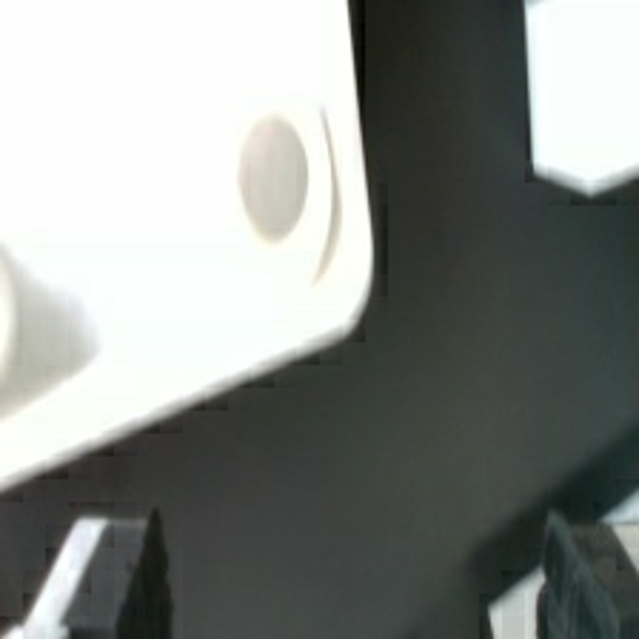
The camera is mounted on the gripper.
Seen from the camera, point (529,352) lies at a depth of 0.165 meters.
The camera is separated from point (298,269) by 0.152 meters.
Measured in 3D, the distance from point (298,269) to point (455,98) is 0.061 meters.
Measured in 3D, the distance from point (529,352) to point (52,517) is 0.172 meters.
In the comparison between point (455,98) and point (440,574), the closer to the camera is point (455,98).
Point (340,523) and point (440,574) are 0.042 meters apart.
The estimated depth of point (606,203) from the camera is 0.159 meters.
